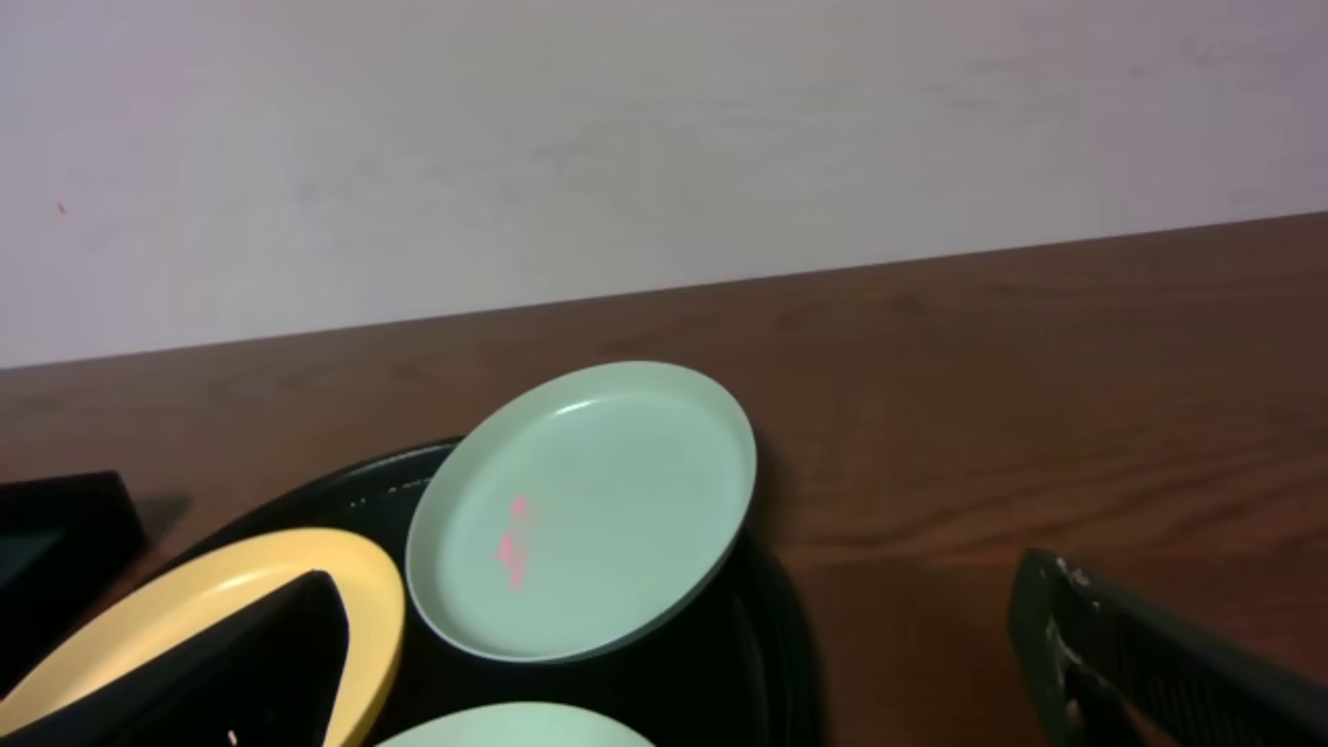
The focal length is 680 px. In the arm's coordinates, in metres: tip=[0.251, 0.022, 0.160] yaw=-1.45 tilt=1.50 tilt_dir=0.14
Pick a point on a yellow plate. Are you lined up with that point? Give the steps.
Yellow plate: pixel (229, 579)
Spot straight below the gripper: below the picture
Offset right in the picture: about -0.263 m
Offset up in the picture: about 0.192 m
Picture right, in the arm's axes = (cos(yaw), sin(yaw)) = (cos(-1.45), sin(-1.45)) = (0.121, -0.993)
Picture up, in the arm's axes = (-sin(yaw), cos(yaw)) = (0.993, 0.121)
Move = offset right * picture right + offset up * picture up = -0.263 * (0.121, -0.993) + 0.192 * (0.993, 0.121) = (0.159, 0.284) m
Target = tip + move = (0.251, 0.022) + (0.159, 0.284) = (0.410, 0.306) m
Length of the move = sqrt(0.159^2 + 0.284^2) = 0.325 m
Lined up (within 0.02 m)? 0.325 >= 0.02, so no
